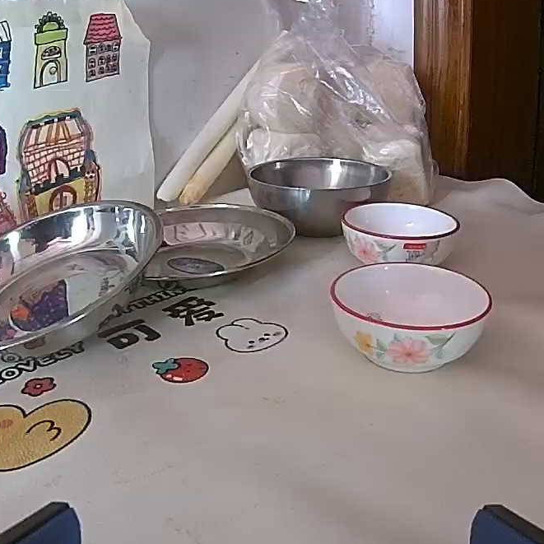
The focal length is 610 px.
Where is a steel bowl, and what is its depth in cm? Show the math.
Location: (319, 194)
Edge pixels: (252, 197), (386, 197)
Size in pixels = 386 - 252 = 134 px
True size: about 11.3 cm
Depth = focal length * true size / size in pixels = 610 * 11.3 / 134 = 51.4 cm
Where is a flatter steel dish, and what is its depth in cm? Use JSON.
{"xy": [223, 244], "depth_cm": 49.1}
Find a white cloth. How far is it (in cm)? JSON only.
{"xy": [268, 449], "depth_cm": 26.9}
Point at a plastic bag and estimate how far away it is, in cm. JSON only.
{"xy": [334, 112], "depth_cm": 55.4}
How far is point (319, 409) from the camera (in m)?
0.297
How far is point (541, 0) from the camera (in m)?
0.703
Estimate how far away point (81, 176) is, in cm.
52.3
